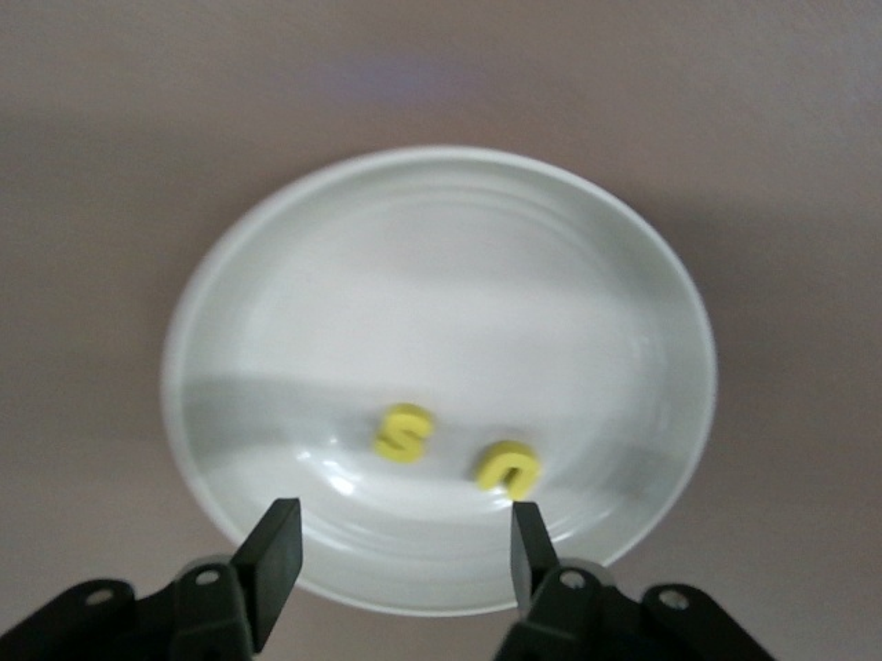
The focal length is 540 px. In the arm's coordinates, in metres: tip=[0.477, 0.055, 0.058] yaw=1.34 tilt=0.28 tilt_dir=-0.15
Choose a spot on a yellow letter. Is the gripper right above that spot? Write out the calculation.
Yellow letter: at (405, 427)
Where the gripper would land: (412, 433)
Error right in the picture ≈ -0.002 m
Error up in the picture ≈ 0.001 m
Picture right, in the arm's axes = (cos(yaw), sin(yaw)) = (cos(1.34), sin(1.34)) = (0.229, 0.973)
Picture up, in the arm's axes = (-sin(yaw), cos(yaw)) = (-0.973, 0.229)
Move = error right × picture right + error up × picture up = -0.002 × (0.229, 0.973) + 0.001 × (-0.973, 0.229) = (-0.001, -0.002) m
Target = tip + move = (0.477, 0.055) + (-0.001, -0.002) = (0.476, 0.053) m
Length of the move = √((-0.001)² + (-0.002)²) = 0.002 m
Lined up (within 0.02 m)? 0.002 < 0.02, so yes
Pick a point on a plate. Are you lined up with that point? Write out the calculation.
Plate: at (473, 285)
Where the gripper would land: (412, 433)
Error right in the picture ≈ 0.023 m
Error up in the picture ≈ 0.059 m
Picture right, in the arm's axes = (cos(yaw), sin(yaw)) = (cos(1.34), sin(1.34)) = (0.229, 0.973)
Picture up, in the arm's axes = (-sin(yaw), cos(yaw)) = (-0.973, 0.229)
Move = error right × picture right + error up × picture up = 0.023 × (0.229, 0.973) + 0.059 × (-0.973, 0.229) = (-0.052, 0.036) m
Target = tip + move = (0.477, 0.055) + (-0.052, 0.036) = (0.425, 0.091) m
Length of the move = √((-0.052)² + 0.036²) = 0.063 m
Lined up (within 0.02 m)? 0.063 ≥ 0.02, so no
